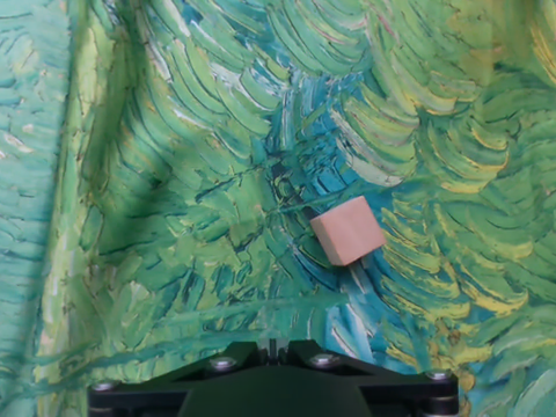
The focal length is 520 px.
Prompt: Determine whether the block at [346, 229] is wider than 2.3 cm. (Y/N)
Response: Y

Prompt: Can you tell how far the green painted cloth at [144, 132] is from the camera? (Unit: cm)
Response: 30.9

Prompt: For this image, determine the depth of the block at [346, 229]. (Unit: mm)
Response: 296

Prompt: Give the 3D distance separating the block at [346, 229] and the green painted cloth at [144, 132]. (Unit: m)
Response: 0.132

